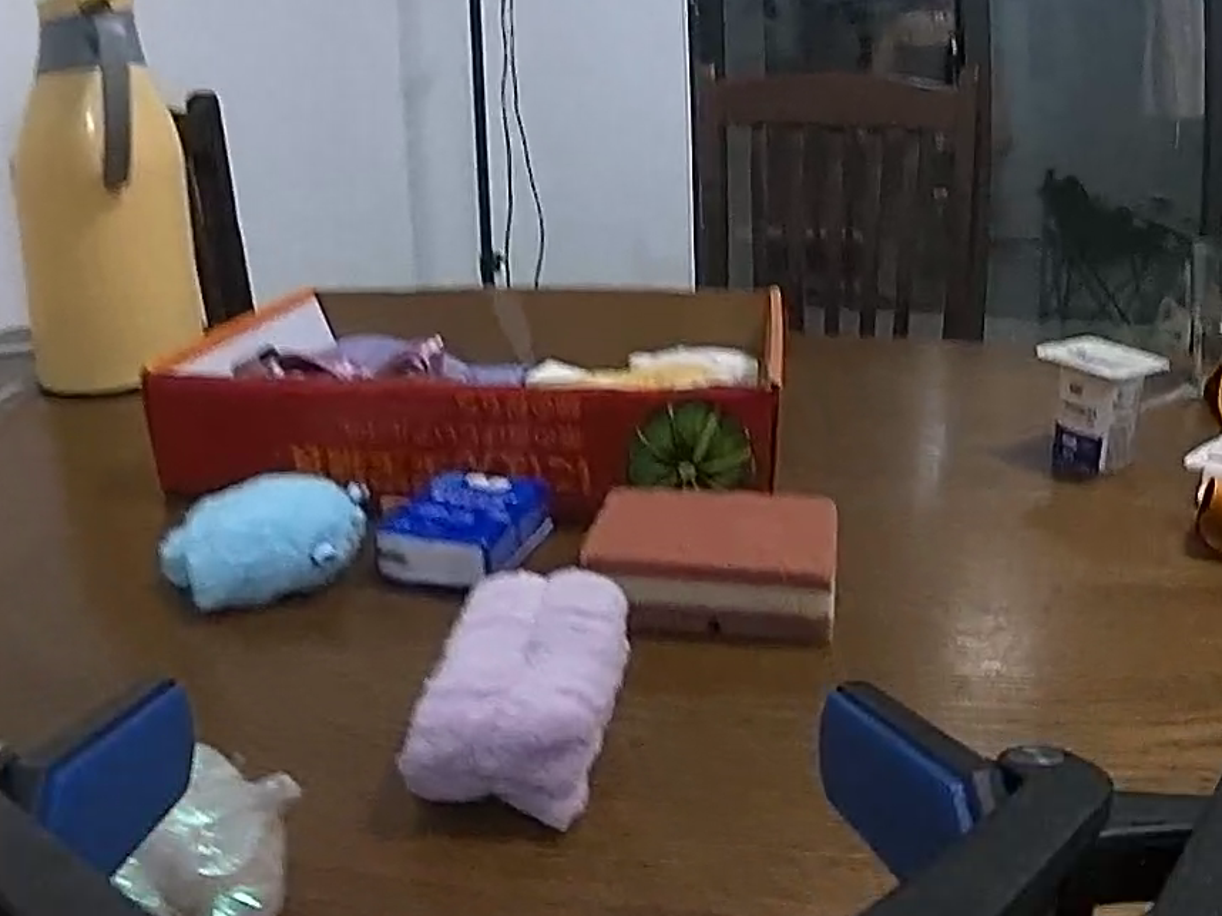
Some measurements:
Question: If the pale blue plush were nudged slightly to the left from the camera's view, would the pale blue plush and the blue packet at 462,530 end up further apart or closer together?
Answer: further apart

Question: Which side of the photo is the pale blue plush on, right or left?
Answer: left

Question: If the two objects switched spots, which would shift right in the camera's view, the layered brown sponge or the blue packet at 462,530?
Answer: the blue packet

